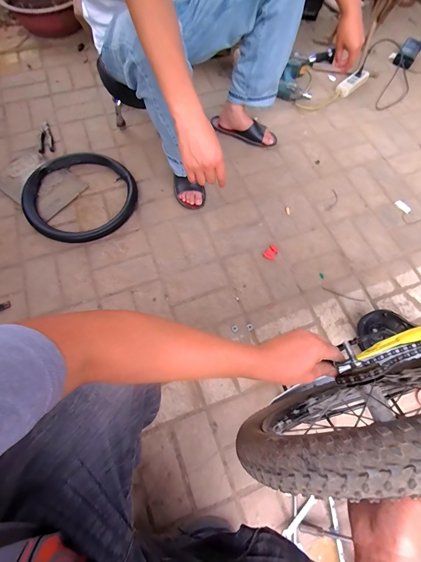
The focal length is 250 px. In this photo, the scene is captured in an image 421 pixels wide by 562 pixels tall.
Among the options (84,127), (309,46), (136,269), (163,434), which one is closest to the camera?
(163,434)

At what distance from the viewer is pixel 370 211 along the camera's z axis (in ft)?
3.01

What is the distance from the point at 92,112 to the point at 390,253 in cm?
132.9

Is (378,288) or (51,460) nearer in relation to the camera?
(51,460)

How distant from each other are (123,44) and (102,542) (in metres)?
0.85

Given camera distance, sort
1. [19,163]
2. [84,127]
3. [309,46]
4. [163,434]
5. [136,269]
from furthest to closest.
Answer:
[309,46], [84,127], [19,163], [136,269], [163,434]

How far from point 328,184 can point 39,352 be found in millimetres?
1041

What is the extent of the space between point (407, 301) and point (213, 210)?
26.95 inches

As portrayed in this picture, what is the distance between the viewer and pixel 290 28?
2.491 ft

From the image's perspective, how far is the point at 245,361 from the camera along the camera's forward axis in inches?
12.76

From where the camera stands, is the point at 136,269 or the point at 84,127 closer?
the point at 136,269

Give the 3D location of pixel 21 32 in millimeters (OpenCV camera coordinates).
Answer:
(-1077, -1417, 1459)

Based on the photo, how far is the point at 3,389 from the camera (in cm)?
17.8

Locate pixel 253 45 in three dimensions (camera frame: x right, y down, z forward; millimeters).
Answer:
(133, -724, 790)

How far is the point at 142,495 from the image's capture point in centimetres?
59.3

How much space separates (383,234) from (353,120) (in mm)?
564

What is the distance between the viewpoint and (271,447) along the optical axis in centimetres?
25.0

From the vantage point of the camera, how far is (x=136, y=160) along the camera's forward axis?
3.379 ft

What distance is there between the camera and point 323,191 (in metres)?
0.95

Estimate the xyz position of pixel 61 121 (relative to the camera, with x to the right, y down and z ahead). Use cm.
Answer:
(-61.7, -65.9, 105.4)

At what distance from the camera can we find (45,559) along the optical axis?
23.1 cm

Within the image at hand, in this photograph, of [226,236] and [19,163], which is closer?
[226,236]

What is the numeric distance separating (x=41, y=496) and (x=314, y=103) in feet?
4.94
